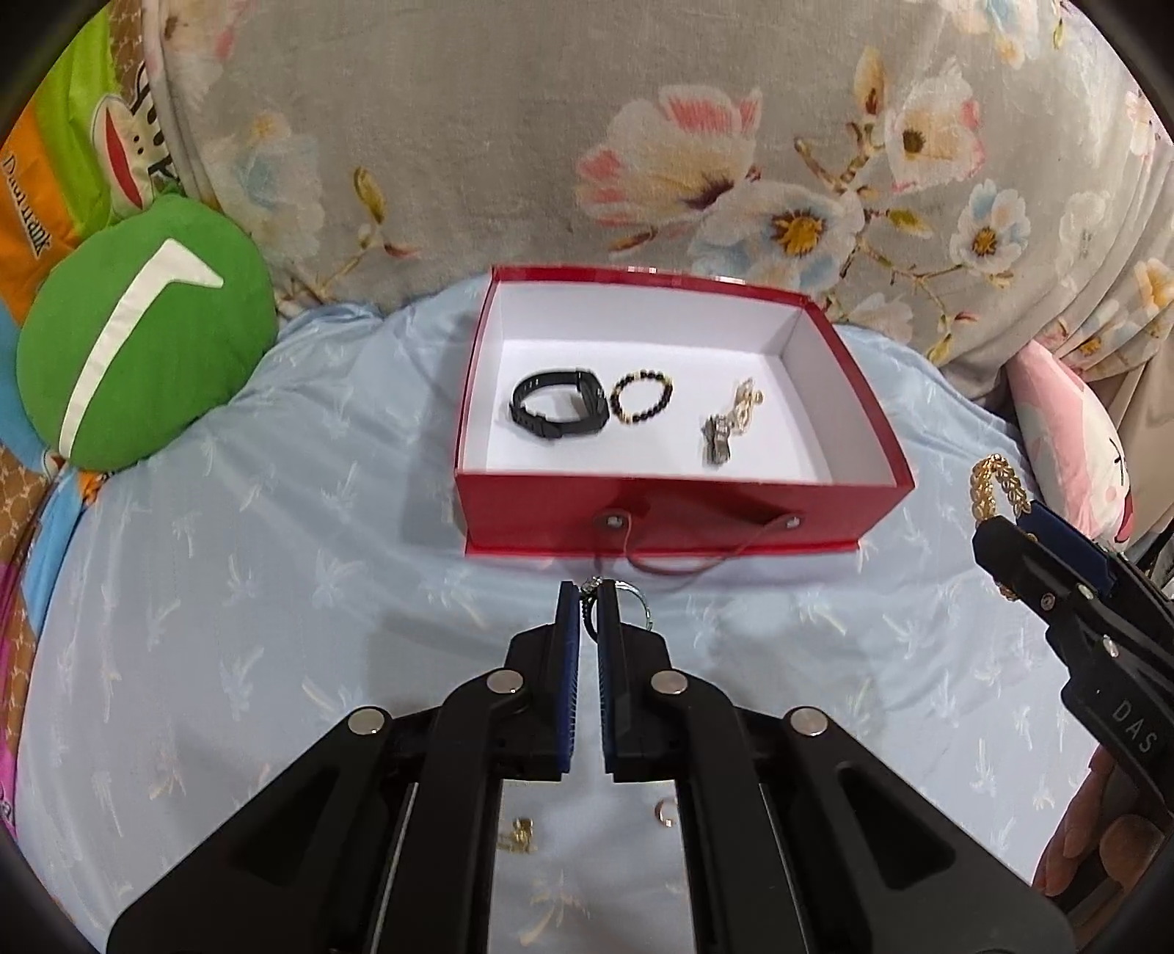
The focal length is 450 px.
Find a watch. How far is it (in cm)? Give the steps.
Position in the image: (585, 382)
Edges: (511, 411), (606, 397)
Apparent size = sqrt((606 - 511)^2 + (411 - 397)^2) = 96 px
Physical size: about 7.9 cm
Depth = focal length * physical size / apparent size = 450 * 7.9 / 96 = 37.0 cm
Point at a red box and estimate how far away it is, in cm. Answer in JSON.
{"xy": [817, 468], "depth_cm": 38.9}
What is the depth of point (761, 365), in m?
0.465
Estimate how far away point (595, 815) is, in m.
0.202
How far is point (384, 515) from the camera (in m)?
0.320
